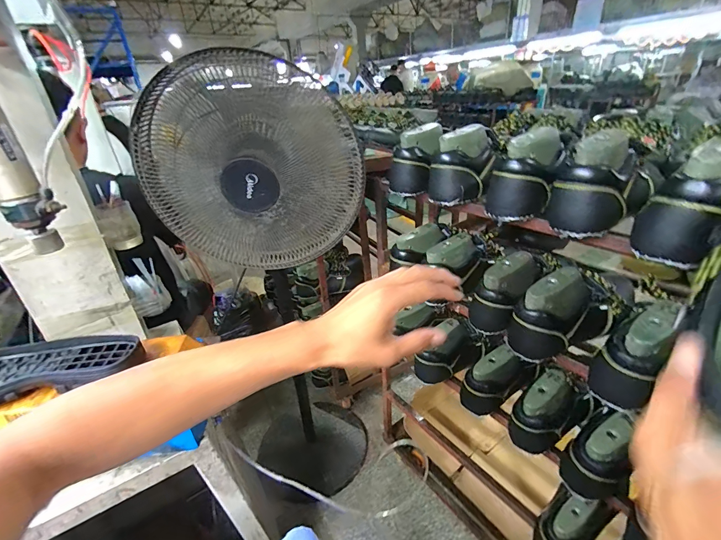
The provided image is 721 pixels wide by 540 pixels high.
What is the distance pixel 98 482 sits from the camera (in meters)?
0.534

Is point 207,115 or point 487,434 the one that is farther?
point 487,434

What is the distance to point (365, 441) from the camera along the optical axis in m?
1.237

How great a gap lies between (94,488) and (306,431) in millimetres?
819

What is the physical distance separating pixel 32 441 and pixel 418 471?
3.535 ft

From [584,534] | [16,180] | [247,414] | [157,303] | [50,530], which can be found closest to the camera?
[16,180]

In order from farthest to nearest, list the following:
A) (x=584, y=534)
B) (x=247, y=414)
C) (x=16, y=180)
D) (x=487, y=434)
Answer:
(x=247, y=414) → (x=487, y=434) → (x=584, y=534) → (x=16, y=180)

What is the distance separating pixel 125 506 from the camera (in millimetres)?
1158

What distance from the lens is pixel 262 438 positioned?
51.47 inches

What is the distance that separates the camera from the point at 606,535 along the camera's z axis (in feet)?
2.330

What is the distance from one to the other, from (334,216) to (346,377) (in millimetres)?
816

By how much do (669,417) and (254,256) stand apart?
2.373 ft

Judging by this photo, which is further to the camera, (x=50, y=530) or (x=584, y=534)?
(x=584, y=534)

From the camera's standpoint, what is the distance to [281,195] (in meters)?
0.664

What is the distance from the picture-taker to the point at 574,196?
430mm

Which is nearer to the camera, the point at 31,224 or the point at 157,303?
the point at 31,224

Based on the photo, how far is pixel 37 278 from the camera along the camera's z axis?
66.2cm

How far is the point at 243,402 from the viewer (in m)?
1.514

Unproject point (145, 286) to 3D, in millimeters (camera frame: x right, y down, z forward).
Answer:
(-477, 37, 774)

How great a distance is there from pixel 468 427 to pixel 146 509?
43.43 inches

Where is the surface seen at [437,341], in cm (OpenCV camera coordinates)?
(7.7, 7.2, 35.2)

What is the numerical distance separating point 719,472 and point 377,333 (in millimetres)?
228

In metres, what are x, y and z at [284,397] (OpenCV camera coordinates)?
(-0.338, 0.566, 1.551)
